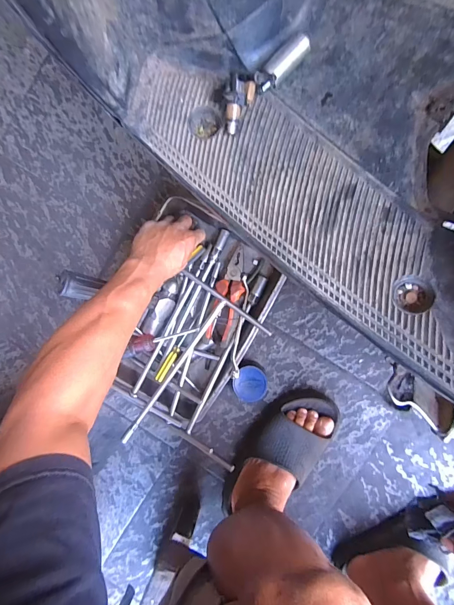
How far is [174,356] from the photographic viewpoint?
0.566m

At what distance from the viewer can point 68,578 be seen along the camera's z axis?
203 millimetres

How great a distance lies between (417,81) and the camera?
1.000 feet

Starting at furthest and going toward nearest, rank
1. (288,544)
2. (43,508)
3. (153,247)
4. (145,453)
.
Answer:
(145,453) > (153,247) > (288,544) > (43,508)

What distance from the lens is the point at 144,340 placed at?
557mm

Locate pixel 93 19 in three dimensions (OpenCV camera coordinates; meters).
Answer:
(-0.101, -0.214, 0.246)

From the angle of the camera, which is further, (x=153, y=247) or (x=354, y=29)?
(x=153, y=247)

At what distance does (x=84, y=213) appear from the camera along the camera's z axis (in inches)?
24.11

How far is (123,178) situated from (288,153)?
38.7 centimetres

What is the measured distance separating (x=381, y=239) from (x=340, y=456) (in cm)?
45.2

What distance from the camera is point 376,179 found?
0.998 ft

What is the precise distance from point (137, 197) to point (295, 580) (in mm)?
582

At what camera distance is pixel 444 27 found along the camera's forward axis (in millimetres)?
300

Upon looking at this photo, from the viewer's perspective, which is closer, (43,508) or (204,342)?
(43,508)

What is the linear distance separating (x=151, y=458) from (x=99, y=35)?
0.631m

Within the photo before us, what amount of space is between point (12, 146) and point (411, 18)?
0.658 meters

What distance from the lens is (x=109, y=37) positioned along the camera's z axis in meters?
0.276

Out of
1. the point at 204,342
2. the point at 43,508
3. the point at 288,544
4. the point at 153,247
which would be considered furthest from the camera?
the point at 204,342

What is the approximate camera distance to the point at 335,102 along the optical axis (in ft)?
1.040

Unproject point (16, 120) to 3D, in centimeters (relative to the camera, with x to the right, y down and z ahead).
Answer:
(-39.6, -34.2, 61.0)

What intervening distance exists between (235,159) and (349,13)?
0.580ft

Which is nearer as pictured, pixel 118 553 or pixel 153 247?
pixel 153 247

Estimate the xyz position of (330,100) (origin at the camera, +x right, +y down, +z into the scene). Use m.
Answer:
(0.102, -0.198, 0.318)
